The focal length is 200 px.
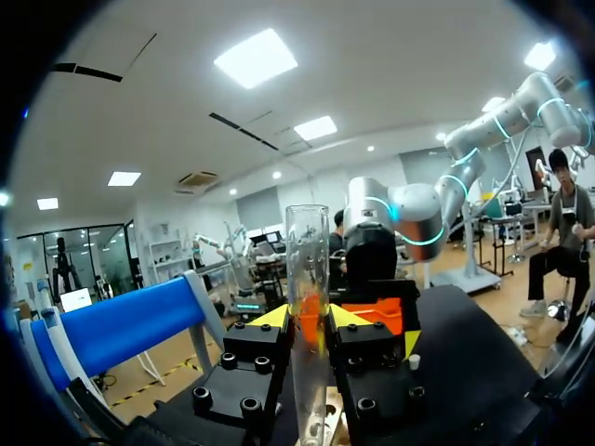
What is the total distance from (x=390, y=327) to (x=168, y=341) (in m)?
2.76

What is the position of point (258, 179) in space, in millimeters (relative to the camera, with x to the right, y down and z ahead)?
(-1229, -1347, 4809)

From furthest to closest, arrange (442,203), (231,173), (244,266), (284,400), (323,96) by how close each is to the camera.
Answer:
(231,173) > (244,266) > (323,96) > (442,203) > (284,400)

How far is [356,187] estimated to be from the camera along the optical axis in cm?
40.9

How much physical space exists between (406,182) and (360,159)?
141.5 cm

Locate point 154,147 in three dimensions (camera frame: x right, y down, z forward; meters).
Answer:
(-2.143, -1.202, 1.963)

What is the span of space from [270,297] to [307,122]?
2.65 m

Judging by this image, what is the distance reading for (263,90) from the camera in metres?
1.73

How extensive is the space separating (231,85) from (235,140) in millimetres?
1255

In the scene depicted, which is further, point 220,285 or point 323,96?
point 220,285

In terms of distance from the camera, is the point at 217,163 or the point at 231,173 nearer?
the point at 217,163

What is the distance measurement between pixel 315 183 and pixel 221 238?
3.23 metres

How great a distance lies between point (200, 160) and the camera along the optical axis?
292.1cm

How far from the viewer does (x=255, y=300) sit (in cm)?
246.0

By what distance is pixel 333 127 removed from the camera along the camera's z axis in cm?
293.2

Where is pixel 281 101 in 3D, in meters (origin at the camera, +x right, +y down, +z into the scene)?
(-0.319, -1.610, 2.026)

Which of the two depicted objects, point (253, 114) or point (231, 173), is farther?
point (231, 173)

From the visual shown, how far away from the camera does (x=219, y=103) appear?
171.3cm

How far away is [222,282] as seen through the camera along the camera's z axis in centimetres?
504.1

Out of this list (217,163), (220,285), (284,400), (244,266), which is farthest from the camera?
(220,285)

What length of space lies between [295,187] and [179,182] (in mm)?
3215

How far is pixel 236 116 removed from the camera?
2.08 m

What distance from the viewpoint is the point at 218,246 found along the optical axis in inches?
103.99
